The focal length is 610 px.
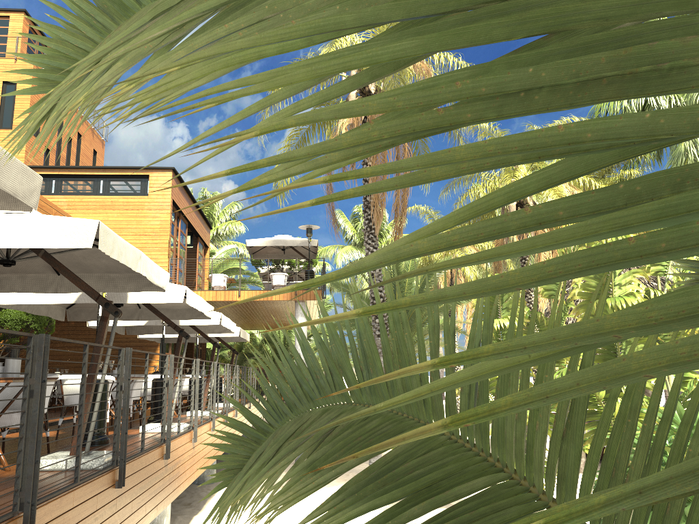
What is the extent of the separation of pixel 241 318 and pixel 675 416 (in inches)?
753

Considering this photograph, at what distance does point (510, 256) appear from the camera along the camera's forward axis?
0.22m

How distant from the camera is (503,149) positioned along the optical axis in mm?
242

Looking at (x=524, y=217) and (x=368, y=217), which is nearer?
(x=524, y=217)

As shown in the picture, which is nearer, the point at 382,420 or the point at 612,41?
the point at 612,41

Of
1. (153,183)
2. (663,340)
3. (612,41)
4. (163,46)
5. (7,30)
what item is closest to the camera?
(612,41)

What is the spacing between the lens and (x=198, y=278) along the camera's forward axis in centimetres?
2394

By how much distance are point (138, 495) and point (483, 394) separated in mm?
5657

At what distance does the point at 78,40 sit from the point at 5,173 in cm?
216

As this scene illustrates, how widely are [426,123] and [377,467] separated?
0.81m

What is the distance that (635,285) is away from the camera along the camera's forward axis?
6784 millimetres

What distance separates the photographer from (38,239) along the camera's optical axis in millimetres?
4392

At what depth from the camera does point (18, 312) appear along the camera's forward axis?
39.0ft

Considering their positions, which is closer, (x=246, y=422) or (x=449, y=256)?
(x=246, y=422)

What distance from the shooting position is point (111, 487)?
491 cm

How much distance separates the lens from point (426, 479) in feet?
2.85

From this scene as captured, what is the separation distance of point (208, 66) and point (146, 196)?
1916 centimetres

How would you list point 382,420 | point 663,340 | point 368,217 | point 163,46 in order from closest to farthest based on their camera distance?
point 163,46 < point 382,420 < point 663,340 < point 368,217

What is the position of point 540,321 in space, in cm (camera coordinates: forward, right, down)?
(953, 301, 112)

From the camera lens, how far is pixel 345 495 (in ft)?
3.18

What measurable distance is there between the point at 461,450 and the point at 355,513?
0.18 metres

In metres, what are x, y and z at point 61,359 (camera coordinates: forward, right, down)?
(17.37, -8.26, 3.12)

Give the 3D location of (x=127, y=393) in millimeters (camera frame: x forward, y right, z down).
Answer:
(5236, -1916, 1237)
